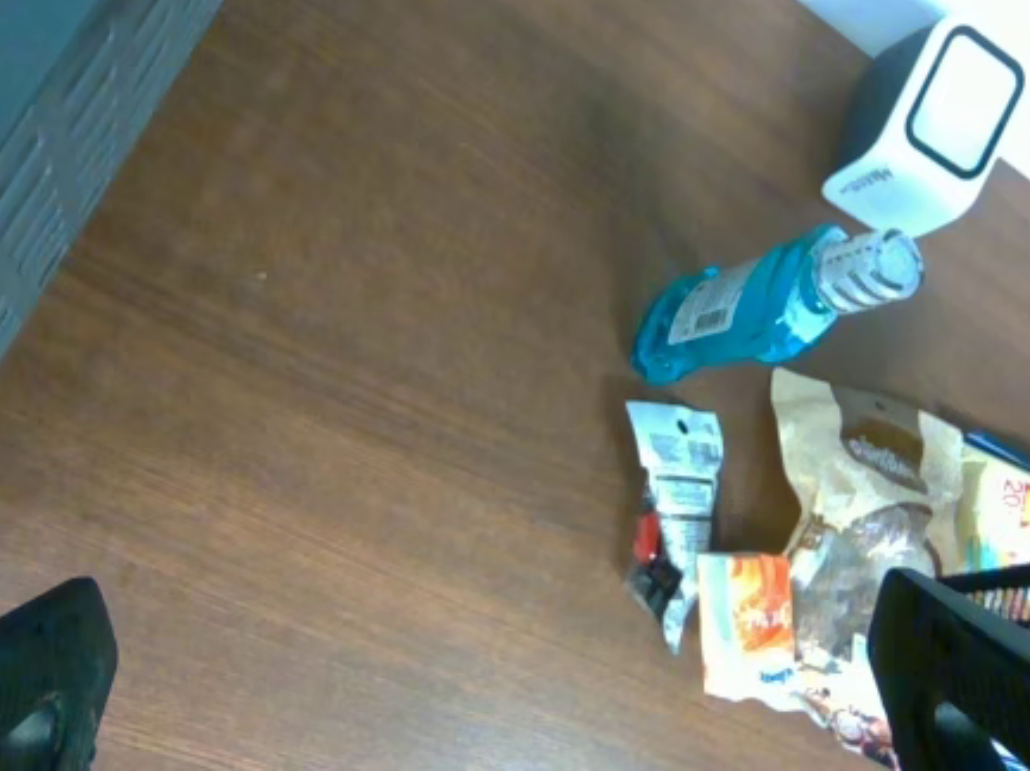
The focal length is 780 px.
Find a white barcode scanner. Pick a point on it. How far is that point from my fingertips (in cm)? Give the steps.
Where the fingertips would meet: pixel (489, 617), depth ≈ 9.5 cm
White barcode scanner: pixel (940, 84), depth ≈ 49.7 cm
Forward = object depth - fingertip depth = 49.7 - 9.5 = 40.2 cm
Right of the fingertips ≈ 28.9 cm
Down from the fingertips ≈ -20.2 cm
Distance = sqrt(forward^2 + right^2 + down^2) = sqrt(40.2^2 + 28.9^2 + (-20.2)^2) = 53.5 cm
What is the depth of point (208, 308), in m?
0.38
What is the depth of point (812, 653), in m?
0.44
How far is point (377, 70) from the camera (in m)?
0.44
